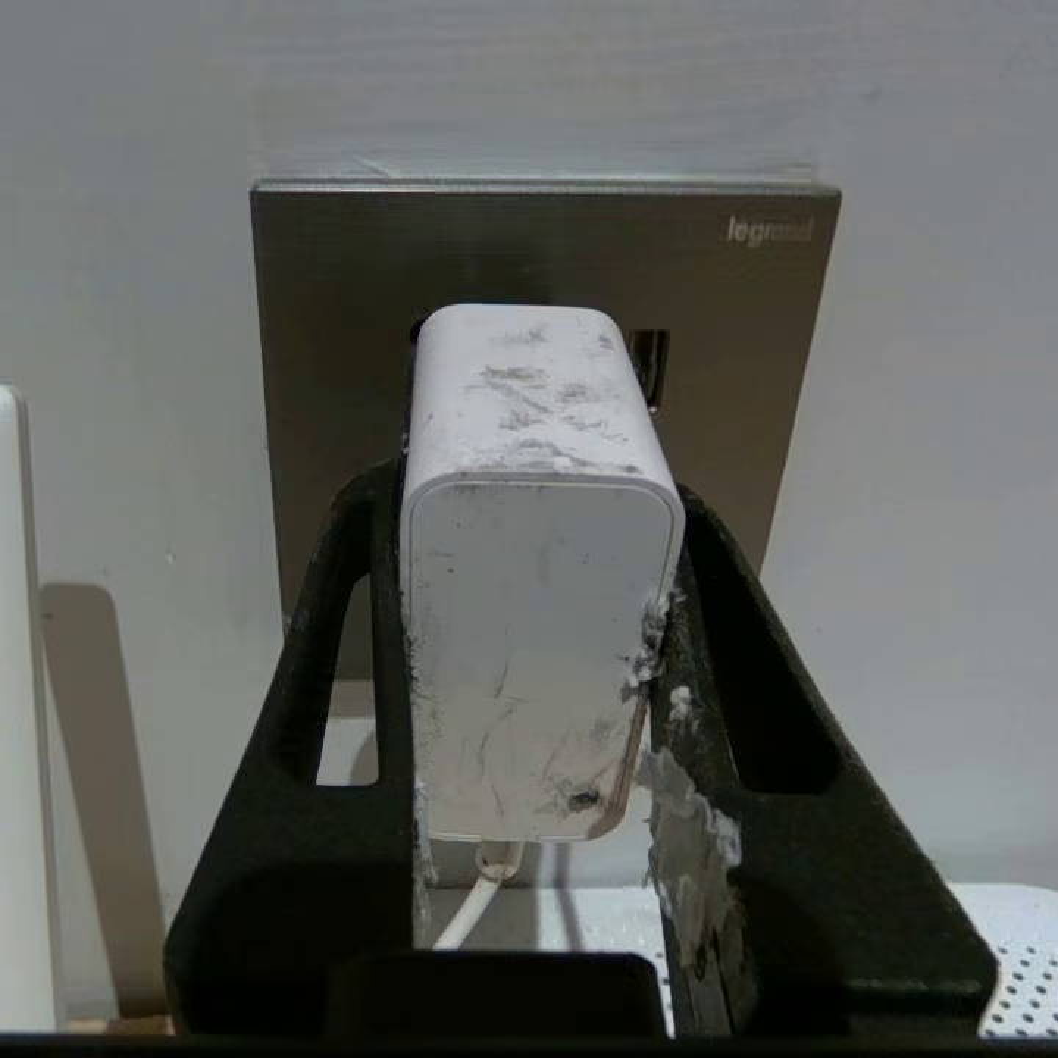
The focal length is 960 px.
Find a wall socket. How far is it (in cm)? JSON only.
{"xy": [692, 259], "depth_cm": 13.8}
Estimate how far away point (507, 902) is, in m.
0.214
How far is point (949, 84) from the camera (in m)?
0.136
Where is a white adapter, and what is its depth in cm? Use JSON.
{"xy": [542, 509], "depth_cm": 9.8}
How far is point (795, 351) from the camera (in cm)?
14.6
